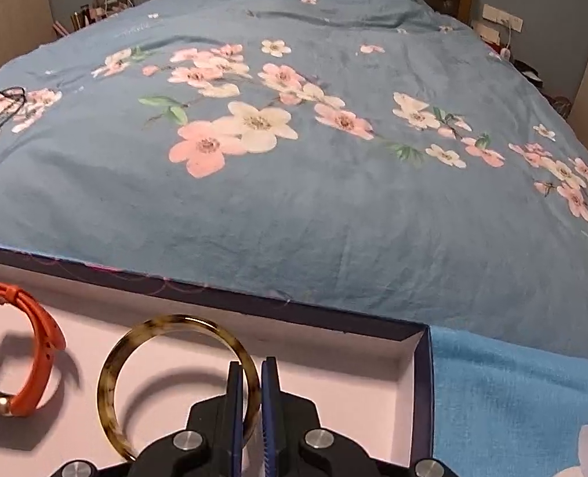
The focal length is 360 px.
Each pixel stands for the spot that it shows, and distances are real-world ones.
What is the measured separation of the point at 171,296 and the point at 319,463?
0.098m

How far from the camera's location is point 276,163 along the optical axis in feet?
1.154

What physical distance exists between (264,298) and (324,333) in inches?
1.15

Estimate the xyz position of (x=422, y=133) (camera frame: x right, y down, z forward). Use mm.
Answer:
(198, -164, 506)

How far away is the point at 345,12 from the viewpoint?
1136 mm

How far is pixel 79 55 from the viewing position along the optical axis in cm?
75.4

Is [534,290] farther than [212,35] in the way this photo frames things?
No

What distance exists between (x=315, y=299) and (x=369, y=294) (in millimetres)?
47

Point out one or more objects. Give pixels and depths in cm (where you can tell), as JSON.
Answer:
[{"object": "tortoiseshell bangle", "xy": [131, 353]}, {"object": "light blue cloth", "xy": [537, 405], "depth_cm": 13.3}]

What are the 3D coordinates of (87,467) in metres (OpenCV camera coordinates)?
(-0.043, 0.048, 0.055)

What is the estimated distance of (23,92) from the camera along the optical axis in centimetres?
64.8

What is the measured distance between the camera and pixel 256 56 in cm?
59.6

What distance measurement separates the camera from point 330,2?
3.979 ft

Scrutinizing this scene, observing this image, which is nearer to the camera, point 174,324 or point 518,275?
point 174,324

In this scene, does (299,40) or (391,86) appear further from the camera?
(299,40)

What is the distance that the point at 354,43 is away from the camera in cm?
82.9

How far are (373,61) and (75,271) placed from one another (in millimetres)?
784

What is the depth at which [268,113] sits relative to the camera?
0.415 meters
